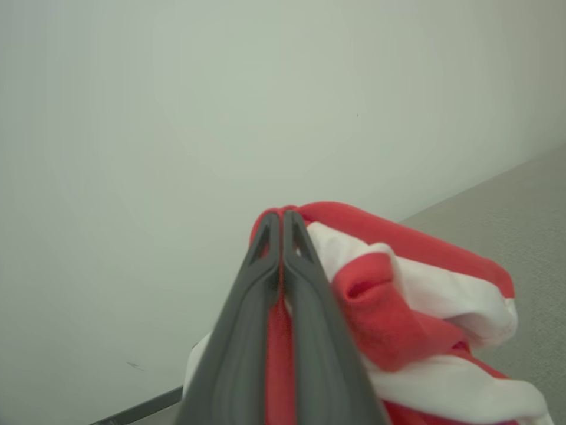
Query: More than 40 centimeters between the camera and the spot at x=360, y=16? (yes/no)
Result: yes
